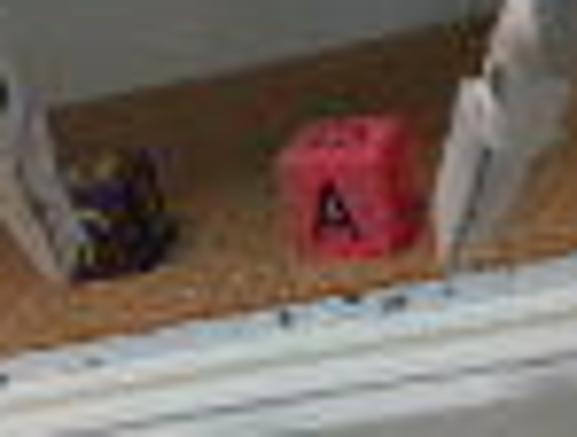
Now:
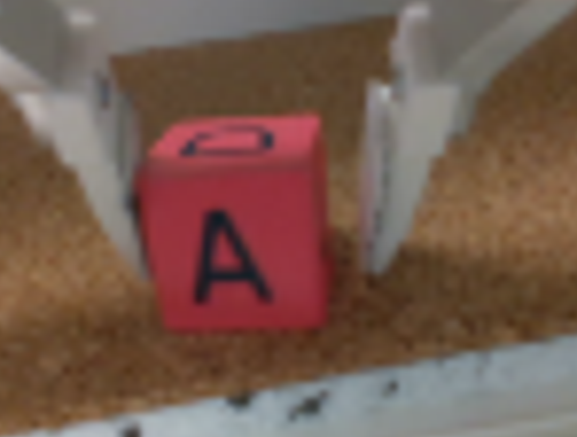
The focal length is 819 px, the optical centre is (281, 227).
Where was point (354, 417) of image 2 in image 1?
[424, 309]
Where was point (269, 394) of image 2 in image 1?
[370, 293]
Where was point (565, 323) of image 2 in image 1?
[563, 248]
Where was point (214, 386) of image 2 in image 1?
[335, 288]
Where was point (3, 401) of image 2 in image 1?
[212, 298]
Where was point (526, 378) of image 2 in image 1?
[539, 284]
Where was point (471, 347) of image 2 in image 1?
[498, 263]
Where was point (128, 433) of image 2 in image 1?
[284, 317]
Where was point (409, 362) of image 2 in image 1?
[458, 274]
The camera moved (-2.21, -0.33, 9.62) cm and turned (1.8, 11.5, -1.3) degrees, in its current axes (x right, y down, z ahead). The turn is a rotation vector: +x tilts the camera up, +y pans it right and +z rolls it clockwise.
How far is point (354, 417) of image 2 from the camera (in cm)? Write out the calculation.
In image 1: (424, 309)
Lens distortion: small
Corrected for the turn = (424, 309) rotated by (-1.8, -11.5, 1.3) degrees = (256, 335)
Parallax in x = 256 - 354 = -98 px
Pixels from centre = 256 - 281 = -25 px
Depth = (focal length · move right - pixels from centre · move ahead) / parallax = (819 · (-2.21) - (-25) · 9.62) / (-98) = (-1809.99 - (-240.5)) / (-98) = -1569.49 / (-98) = 16.0 cm
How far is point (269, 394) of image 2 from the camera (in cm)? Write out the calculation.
In image 1: (370, 293)
Lens distortion: small
Corrected for the turn = (370, 293) rotated by (-1.8, -11.5, 1.3) degrees = (203, 319)
Parallax in y = 319 - 394 = -75 px
Pixels from centre = 319 - 227 = 92 px
Depth = (focal length · move down - pixels from centre · move ahead) / parallax = (819 · (-0.33) - 92 · 9.62) / (-75) = (-270.27 - 885.04) / (-75) = -1155.31 / (-75) = 15.4 cm
